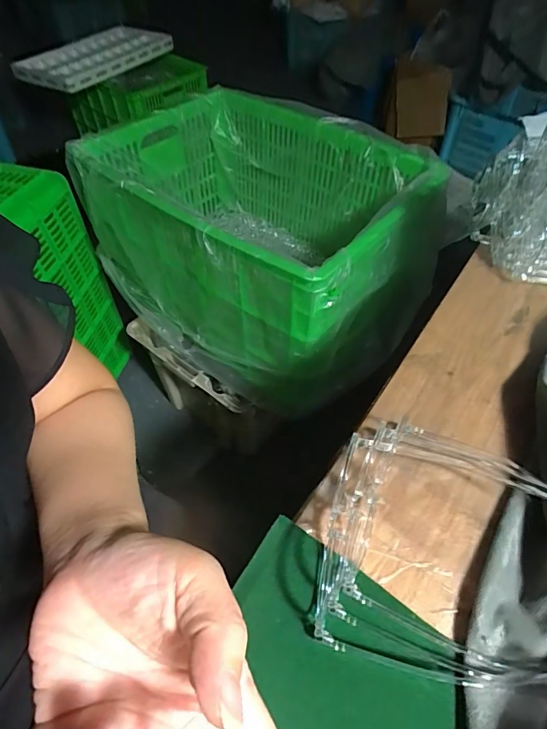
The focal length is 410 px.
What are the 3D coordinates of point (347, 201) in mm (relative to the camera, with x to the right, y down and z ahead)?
(172, -382, 966)

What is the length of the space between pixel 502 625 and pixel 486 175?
546mm

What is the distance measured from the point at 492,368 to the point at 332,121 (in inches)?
26.31

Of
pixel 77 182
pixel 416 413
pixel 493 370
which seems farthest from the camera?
pixel 77 182

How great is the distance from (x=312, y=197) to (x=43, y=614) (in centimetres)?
98.8

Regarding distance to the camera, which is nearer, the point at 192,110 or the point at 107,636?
the point at 107,636

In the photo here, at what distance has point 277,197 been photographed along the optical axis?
102.6 cm

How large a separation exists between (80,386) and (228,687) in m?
0.243

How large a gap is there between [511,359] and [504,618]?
25.3cm

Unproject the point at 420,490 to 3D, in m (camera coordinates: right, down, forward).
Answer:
(0.123, 0.105, 0.344)

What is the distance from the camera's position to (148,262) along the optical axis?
86.3 centimetres

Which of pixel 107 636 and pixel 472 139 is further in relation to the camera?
pixel 472 139

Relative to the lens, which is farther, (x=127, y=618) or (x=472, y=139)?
(x=472, y=139)

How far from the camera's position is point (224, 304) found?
773 millimetres

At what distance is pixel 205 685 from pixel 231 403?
77.5 cm

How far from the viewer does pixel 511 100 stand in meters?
1.583

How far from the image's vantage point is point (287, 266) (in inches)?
23.78

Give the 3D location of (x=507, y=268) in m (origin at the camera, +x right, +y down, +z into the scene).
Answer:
(0.288, -0.118, 0.507)

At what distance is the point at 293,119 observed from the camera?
87.2cm

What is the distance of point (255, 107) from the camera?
877 millimetres

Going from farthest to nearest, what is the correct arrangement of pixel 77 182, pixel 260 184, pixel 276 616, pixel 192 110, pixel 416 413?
pixel 260 184
pixel 192 110
pixel 77 182
pixel 416 413
pixel 276 616

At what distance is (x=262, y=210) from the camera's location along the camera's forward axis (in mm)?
1082

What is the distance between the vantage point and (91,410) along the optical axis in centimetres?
30.1
